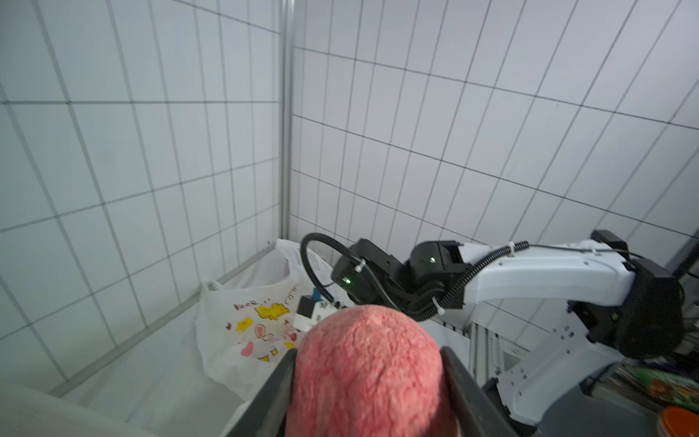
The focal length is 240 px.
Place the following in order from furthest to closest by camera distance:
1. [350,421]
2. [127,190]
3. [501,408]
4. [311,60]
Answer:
[311,60], [127,190], [501,408], [350,421]

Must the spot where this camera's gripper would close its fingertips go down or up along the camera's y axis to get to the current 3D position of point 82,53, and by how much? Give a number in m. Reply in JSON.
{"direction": "up", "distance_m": 0.280}

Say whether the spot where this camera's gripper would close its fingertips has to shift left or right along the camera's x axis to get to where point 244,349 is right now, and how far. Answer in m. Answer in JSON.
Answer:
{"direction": "left", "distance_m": 0.252}

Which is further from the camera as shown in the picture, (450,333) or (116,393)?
(450,333)

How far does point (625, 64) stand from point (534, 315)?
541 millimetres

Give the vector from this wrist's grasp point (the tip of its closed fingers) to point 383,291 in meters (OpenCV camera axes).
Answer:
(0.028, 0.036, 0.218)

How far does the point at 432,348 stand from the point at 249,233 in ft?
2.69

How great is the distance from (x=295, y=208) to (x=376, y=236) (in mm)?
324

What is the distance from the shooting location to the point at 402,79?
59.3 centimetres

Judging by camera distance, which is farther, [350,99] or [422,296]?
[350,99]

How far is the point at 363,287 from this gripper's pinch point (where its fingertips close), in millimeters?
228

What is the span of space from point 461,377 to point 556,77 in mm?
608

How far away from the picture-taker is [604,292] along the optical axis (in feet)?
0.92

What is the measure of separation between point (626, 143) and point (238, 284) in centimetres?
94.5

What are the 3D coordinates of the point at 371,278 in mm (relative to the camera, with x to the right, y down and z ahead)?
(14, 69, 310)

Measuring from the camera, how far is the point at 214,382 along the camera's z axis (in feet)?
1.61

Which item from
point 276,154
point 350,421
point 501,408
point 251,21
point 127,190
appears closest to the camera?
point 350,421

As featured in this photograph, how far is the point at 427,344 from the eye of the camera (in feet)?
0.28

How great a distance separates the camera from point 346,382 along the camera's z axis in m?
0.07

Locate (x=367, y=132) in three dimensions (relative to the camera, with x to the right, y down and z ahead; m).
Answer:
(0.017, -0.225, 0.679)

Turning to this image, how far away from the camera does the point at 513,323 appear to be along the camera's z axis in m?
0.68

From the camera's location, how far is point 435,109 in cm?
58.3

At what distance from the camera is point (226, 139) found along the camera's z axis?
24.47 inches

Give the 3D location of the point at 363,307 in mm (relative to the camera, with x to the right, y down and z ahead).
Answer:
(1, 30, 89)

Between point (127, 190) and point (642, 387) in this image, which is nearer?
point (127, 190)

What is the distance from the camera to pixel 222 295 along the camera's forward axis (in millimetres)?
605

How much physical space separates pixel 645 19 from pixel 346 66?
563 millimetres
